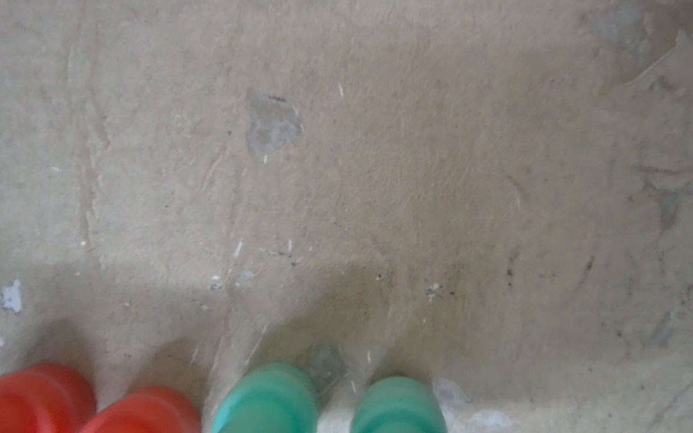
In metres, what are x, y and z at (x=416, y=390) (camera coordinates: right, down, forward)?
(0.019, 0.043, 0.103)

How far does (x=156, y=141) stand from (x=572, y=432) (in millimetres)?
149

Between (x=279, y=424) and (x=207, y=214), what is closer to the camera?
(x=279, y=424)

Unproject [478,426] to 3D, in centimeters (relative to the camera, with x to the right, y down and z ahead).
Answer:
(4.1, 6.0, 11.5)

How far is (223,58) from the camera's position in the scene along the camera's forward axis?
0.123m

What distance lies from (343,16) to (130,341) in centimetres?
10.7

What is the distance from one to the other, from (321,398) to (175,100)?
0.091 meters

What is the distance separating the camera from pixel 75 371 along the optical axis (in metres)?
0.120

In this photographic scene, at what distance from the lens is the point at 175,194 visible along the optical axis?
0.122m

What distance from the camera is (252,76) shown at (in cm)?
12.2

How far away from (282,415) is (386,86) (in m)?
0.089

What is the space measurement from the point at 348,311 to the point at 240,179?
4.8 centimetres

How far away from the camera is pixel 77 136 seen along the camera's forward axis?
0.124 metres

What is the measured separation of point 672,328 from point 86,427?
168mm

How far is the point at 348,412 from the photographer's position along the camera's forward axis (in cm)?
11.8

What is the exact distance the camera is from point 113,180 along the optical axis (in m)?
0.123

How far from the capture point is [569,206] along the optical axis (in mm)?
116

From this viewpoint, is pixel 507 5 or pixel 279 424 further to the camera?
pixel 507 5

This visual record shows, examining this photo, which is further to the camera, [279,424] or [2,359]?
[2,359]

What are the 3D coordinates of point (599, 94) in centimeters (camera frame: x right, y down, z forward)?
(7.8, -3.5, 11.6)

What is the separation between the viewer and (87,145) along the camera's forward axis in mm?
124
